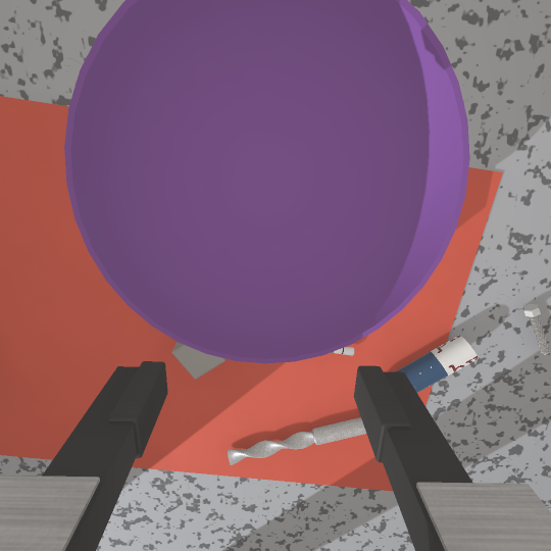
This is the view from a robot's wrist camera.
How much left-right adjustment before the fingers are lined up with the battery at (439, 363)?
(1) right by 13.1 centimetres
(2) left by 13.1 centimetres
1
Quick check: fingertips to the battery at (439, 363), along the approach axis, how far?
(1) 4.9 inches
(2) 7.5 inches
1
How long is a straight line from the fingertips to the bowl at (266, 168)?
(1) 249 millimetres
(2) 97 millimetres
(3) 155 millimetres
3
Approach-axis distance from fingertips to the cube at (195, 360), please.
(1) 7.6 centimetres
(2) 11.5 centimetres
2
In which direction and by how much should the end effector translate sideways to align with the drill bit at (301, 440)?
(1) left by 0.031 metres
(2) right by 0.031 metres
2
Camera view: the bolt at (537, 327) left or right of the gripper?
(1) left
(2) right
2
